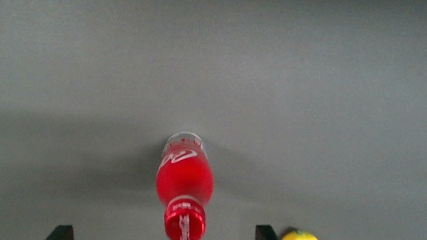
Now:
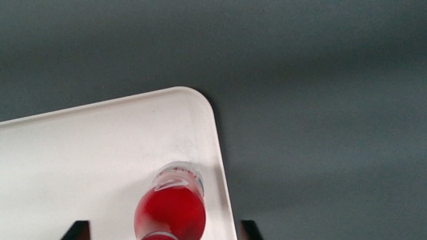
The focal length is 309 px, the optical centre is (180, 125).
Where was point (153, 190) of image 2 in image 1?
moved
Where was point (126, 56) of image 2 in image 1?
out of view
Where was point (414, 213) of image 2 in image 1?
[128, 108]
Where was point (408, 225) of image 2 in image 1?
[120, 116]
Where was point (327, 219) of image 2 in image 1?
[53, 89]
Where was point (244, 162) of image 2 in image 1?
out of view
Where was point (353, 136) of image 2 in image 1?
[94, 23]
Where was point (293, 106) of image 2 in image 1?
out of view
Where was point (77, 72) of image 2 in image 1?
out of view
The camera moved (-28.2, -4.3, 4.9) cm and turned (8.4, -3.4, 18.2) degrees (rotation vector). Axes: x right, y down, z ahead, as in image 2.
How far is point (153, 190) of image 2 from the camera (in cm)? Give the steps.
Match in image 1: it moved, so can't triangulate
Depth ≈ 22.3 cm
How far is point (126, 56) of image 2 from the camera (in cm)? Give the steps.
Match in image 1: out of view, so can't triangulate
Depth ≈ 32.4 cm
